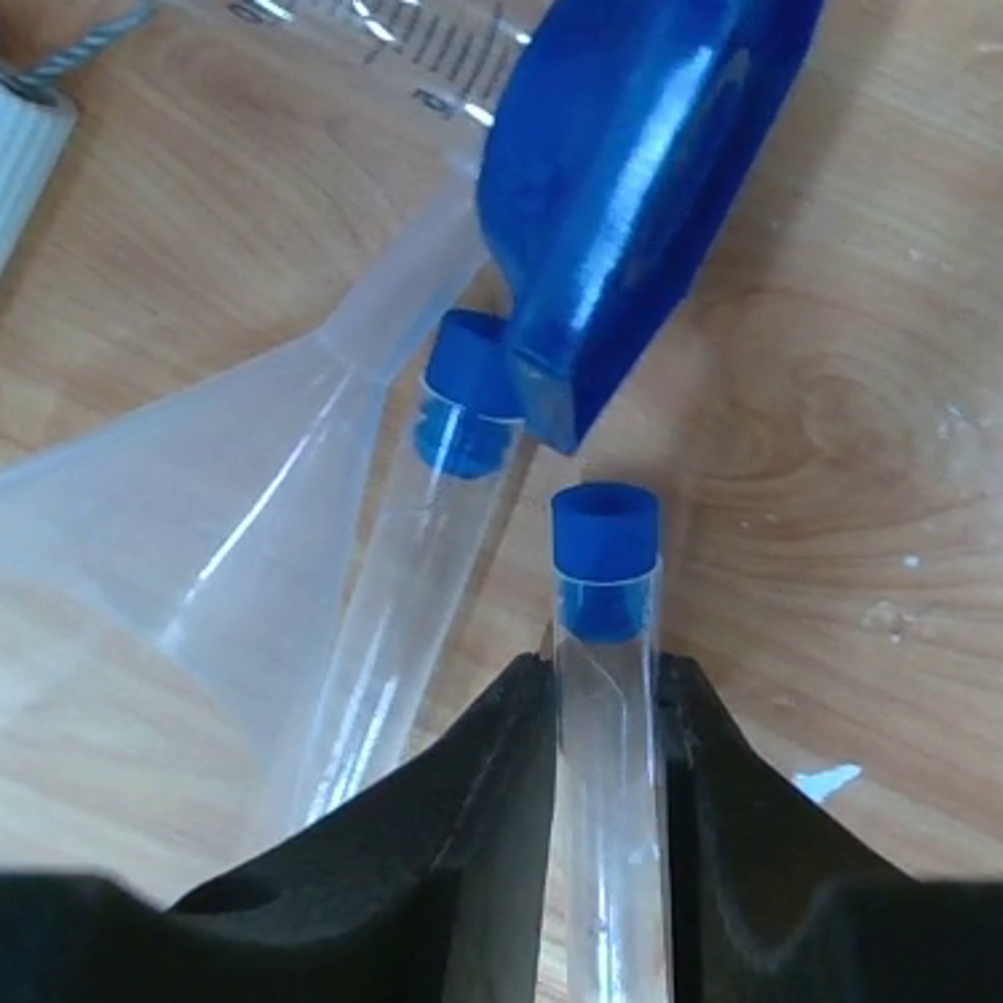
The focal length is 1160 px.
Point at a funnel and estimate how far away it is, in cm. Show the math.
Position in the image: (36, 651)
Opposite edges: (107, 426), (294, 777)
Span in pixels = sqrt((294 - 107)^2 + (777 - 426)^2) = 398 px
Real span: about 5.4 cm
Depth = focal length * real span / span in pixels = 1160 * 5.4 / 398 = 15.7 cm
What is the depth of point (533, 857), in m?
0.120
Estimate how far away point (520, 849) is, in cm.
10.6
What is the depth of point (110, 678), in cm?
16.1
